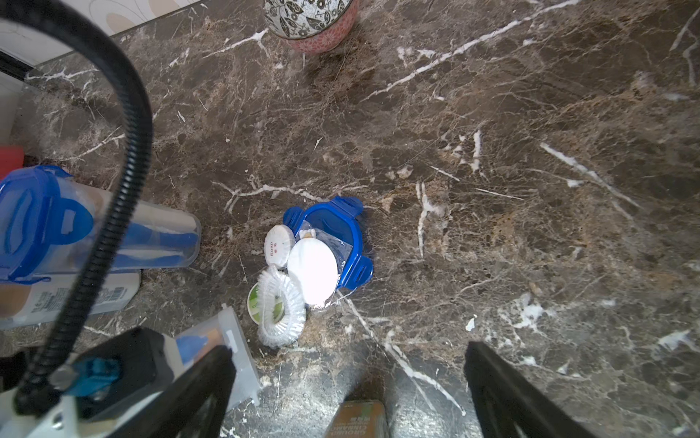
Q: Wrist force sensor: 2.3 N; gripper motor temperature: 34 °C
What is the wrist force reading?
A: The wrist force reading is 2.3 N.
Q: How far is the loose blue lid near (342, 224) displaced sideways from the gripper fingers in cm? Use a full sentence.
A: The arm's lateral step to align the jaws with the loose blue lid near (342, 224) is 0.8 cm left.
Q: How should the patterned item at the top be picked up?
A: Gently, by its rim.
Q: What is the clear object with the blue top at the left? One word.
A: Container
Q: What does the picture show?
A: A gripper is above a brown marbled surface with a small group of blue and white lids, a clear ribbed ring, a blue-topped container and a patterned bowl.
